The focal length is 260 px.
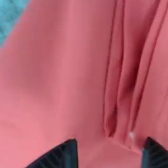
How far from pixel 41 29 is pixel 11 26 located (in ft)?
0.052

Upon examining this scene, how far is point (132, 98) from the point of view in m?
0.127

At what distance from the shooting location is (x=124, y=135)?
0.133 metres

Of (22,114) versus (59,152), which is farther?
(22,114)

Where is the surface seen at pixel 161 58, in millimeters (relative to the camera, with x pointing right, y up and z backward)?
(36, 12, -118)

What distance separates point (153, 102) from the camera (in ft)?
0.410

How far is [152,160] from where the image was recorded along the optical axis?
10.6cm

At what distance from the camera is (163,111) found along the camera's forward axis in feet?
0.413

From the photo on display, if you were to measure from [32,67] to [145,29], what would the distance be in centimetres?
5.6

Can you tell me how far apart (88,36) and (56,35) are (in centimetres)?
1.5

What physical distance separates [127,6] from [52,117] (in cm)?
6.2

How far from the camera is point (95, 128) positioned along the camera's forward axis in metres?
0.131

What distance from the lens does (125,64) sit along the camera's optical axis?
0.391 ft

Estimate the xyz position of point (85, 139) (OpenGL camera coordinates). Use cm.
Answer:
(0.1, -2.9, -13.2)

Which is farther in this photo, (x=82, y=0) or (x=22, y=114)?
(x=22, y=114)

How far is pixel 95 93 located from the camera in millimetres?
123

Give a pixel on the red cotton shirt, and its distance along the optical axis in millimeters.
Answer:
[53,80], 123 millimeters
